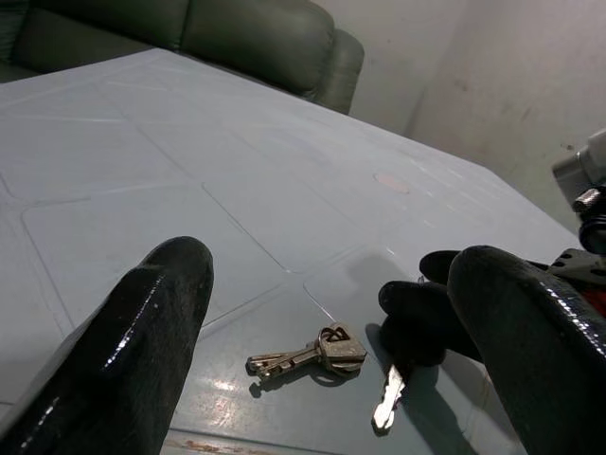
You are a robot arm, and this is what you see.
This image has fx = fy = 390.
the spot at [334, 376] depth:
16.3 cm
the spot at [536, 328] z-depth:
7.0 cm
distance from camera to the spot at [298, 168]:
39.3 cm
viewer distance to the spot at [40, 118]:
27.9 cm
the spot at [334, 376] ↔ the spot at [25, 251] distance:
14.0 cm
